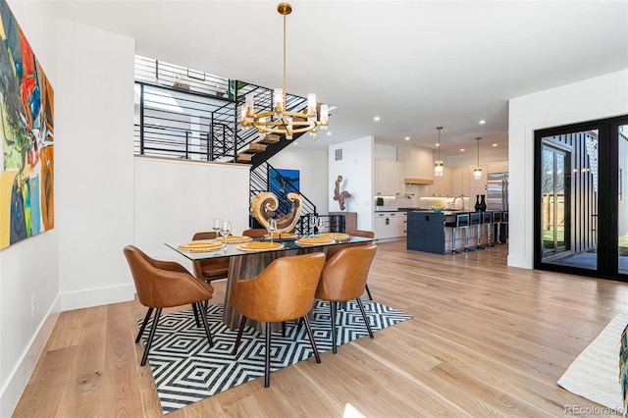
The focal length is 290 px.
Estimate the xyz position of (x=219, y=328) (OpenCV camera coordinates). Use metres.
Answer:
(-0.86, 1.09, 2.66)

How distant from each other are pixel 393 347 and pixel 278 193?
6197mm

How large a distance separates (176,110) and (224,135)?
130 inches

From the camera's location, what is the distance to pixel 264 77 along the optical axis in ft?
14.2

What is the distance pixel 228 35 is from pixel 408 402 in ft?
12.2

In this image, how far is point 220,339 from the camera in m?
2.42

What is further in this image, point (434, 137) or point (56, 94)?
point (434, 137)

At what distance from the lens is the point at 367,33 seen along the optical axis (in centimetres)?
319

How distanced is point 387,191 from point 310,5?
21.4 feet

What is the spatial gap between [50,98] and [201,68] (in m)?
1.87

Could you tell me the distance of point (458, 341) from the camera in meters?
2.35

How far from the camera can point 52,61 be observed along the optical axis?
2869 mm

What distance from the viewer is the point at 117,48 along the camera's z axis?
3305 millimetres

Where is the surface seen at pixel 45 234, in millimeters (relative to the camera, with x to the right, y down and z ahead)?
(-2260, 211, 2455)

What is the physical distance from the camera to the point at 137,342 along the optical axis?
7.66ft

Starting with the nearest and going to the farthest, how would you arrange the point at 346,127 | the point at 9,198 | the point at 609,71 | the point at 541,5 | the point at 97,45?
the point at 9,198 < the point at 541,5 < the point at 97,45 < the point at 609,71 < the point at 346,127

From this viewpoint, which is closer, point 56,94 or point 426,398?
point 426,398

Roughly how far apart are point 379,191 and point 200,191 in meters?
5.58

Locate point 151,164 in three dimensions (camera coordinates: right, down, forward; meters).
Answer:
(-2.09, -0.58, 3.76)

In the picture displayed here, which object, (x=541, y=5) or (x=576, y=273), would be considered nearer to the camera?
(x=541, y=5)

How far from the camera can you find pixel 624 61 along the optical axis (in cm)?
379

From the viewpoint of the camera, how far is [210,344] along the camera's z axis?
2.29 meters

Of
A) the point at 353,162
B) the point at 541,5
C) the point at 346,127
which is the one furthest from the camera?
the point at 353,162
